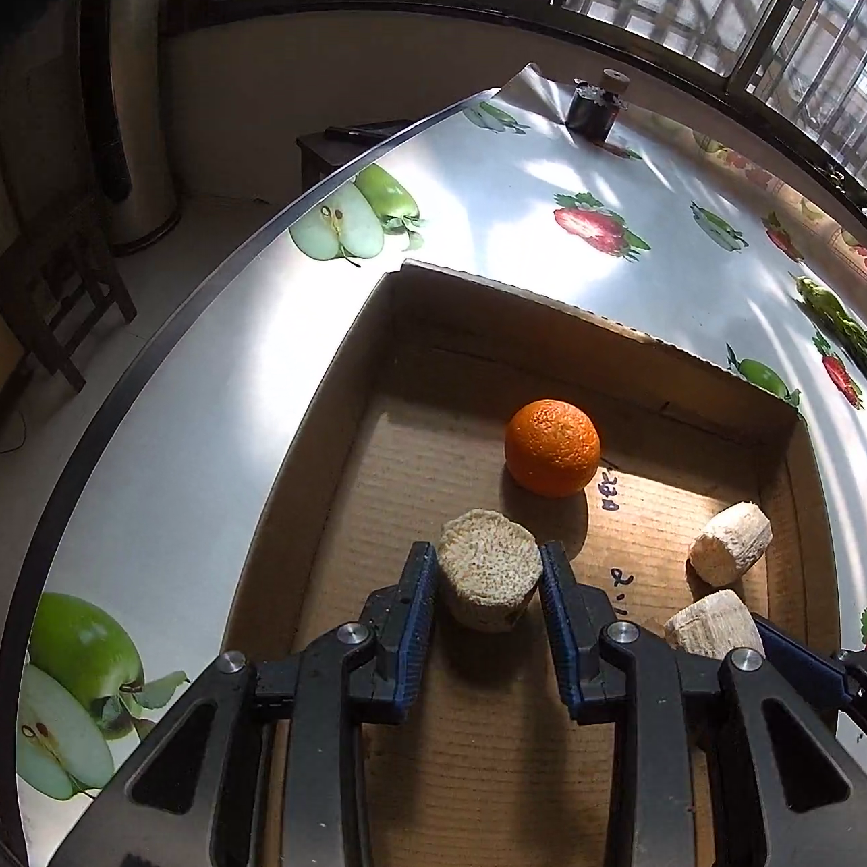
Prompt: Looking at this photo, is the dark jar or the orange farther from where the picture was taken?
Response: dark jar

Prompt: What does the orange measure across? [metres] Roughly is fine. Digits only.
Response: 0.03

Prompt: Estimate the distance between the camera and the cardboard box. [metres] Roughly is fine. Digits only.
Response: 0.12

